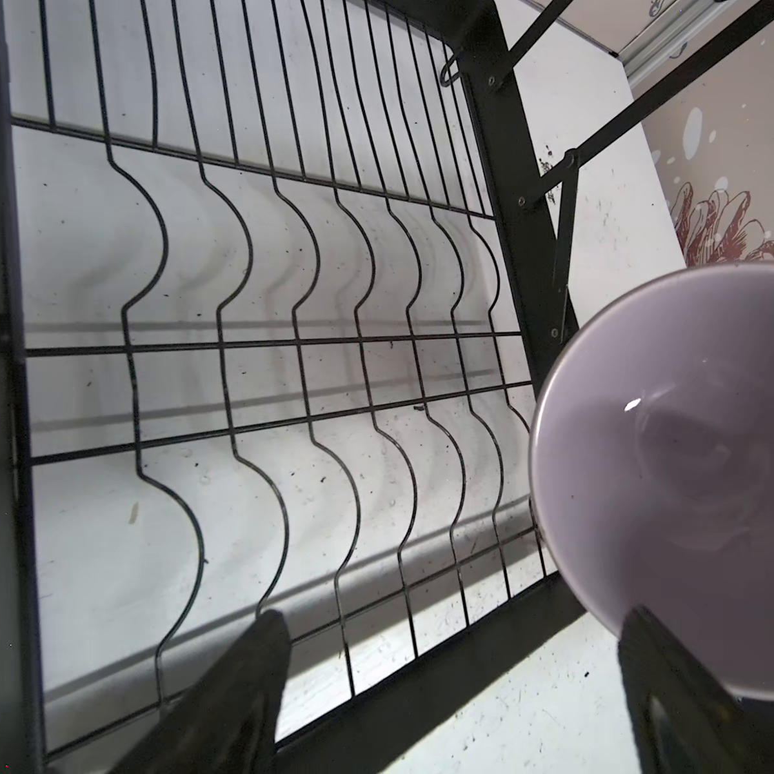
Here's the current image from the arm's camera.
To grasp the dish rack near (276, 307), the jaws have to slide left.
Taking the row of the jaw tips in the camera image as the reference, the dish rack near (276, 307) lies above it.
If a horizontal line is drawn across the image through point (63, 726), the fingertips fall above it.
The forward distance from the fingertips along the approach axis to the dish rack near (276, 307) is 154 millimetres.
